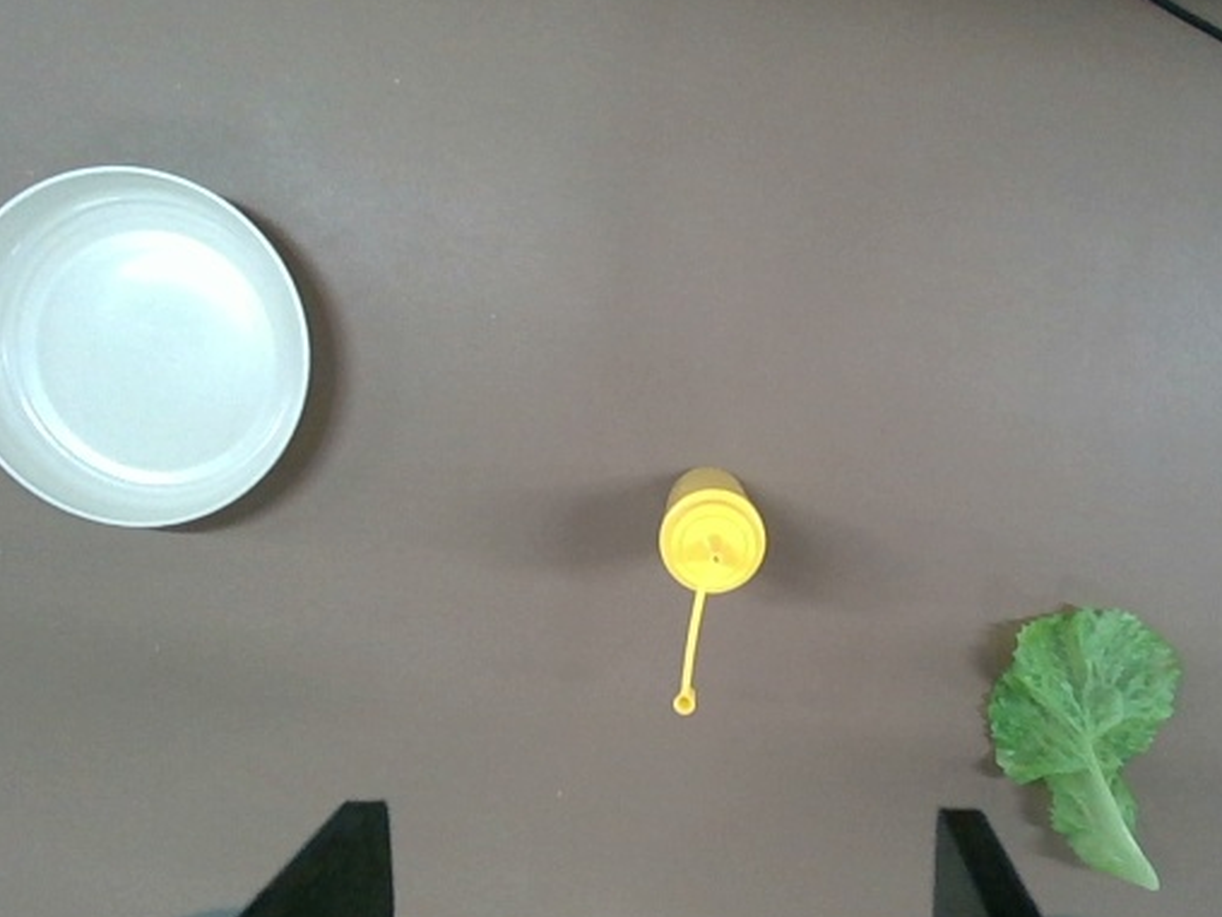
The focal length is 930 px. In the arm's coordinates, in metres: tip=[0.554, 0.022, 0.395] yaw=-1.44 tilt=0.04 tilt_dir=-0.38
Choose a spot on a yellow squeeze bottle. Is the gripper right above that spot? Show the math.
Yellow squeeze bottle: at (713, 540)
Going straight down, the gripper lands at: (691, 581)
Gap right in the image ≈ 0.009 m
Gap up in the image ≈ 0.018 m
Image right, in the arm's axes = (cos(yaw), sin(yaw)) = (cos(-1.44), sin(-1.44)) = (0.130, -0.991)
Image up, in the arm's axes = (-sin(yaw), cos(yaw)) = (0.991, 0.130)
Move = gap right × image right + gap up × image up = 0.009 × (0.130, -0.991) + 0.018 × (0.991, 0.130) = (0.019, -0.007) m
New position = tip + move = (0.554, 0.022) + (0.019, -0.007) = (0.573, 0.015) m
Distance to move = √(0.019² + (-0.007)²) = 0.02025 m
Lined up (within 0.02 m)? 0.02025 ≥ 0.02, so no
